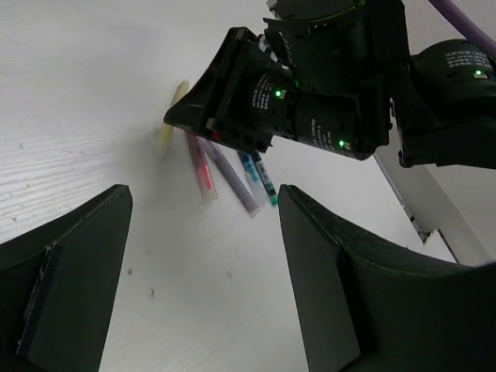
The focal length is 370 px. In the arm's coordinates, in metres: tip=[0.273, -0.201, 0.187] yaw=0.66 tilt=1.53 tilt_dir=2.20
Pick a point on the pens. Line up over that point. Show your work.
Pens: at (229, 179)
Where the gripper would land: (61, 291)
Offset right in the picture ~ 0.156 m
Offset up in the picture ~ 0.150 m
Picture right, in the arm's axes = (cos(yaw), sin(yaw)) = (cos(0.66), sin(0.66)) = (0.790, 0.613)
Picture up, in the arm's axes = (-sin(yaw), cos(yaw)) = (-0.613, 0.790)
Move = offset right * picture right + offset up * picture up = 0.156 * (0.790, 0.613) + 0.150 * (-0.613, 0.790) = (0.031, 0.214) m
Target = tip + move = (0.273, -0.201) + (0.031, 0.214) = (0.304, 0.013) m
Length of the move = sqrt(0.031**2 + 0.214**2) = 0.216 m
Lined up before the move (within 0.02 m)? 0.216 >= 0.02, so no
